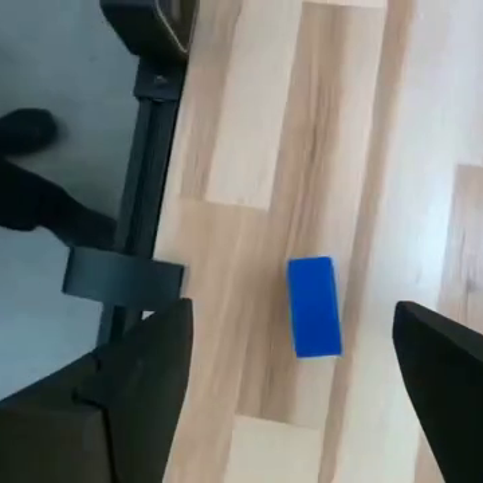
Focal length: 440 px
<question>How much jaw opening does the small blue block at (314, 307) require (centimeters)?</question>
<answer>1.6 cm</answer>
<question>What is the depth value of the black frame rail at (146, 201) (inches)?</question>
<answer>8.7 in</answer>
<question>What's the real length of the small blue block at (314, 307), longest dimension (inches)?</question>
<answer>1.3 in</answer>
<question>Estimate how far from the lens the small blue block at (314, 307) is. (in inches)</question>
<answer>5.9 in</answer>
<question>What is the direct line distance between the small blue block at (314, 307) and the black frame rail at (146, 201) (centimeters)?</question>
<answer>11.3 cm</answer>
